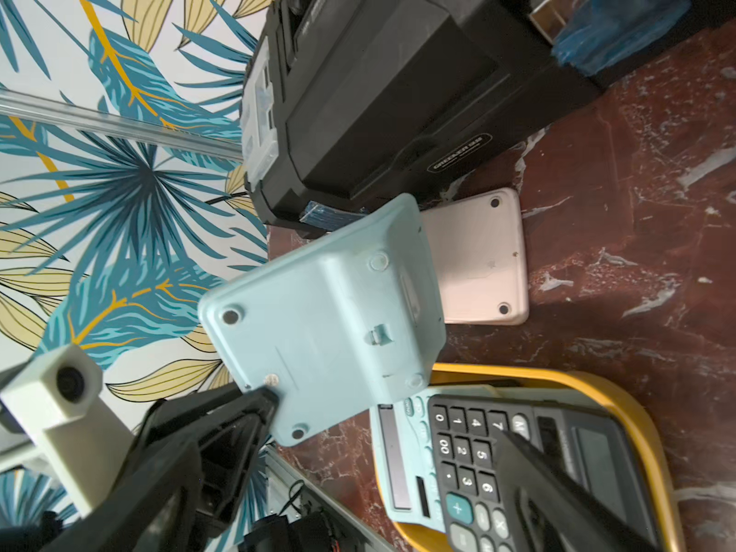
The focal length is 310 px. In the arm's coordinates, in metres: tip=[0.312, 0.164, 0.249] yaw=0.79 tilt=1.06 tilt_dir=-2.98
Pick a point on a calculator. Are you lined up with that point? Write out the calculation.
Calculator: pixel (581, 439)
Spot straight below the gripper: (578, 372)
Error right in the image ≈ 0.001 m
Error up in the image ≈ -0.037 m
Image right, in the arm's axes = (cos(yaw), sin(yaw)) = (cos(0.79), sin(0.79)) = (0.704, 0.710)
Image up, in the arm's axes = (-sin(yaw), cos(yaw)) = (-0.710, 0.704)
Move = error right × image right + error up × image up = 0.001 × (0.704, 0.710) + (-0.037) × (-0.710, 0.704) = (0.027, -0.025) m
Goal = tip + move = (0.312, 0.164) + (0.027, -0.025) = (0.339, 0.139) m
Distance to move = √(0.027² + (-0.025)²) = 0.037 m
Lined up (within 0.02 m)? 0.037 ≥ 0.02, so no
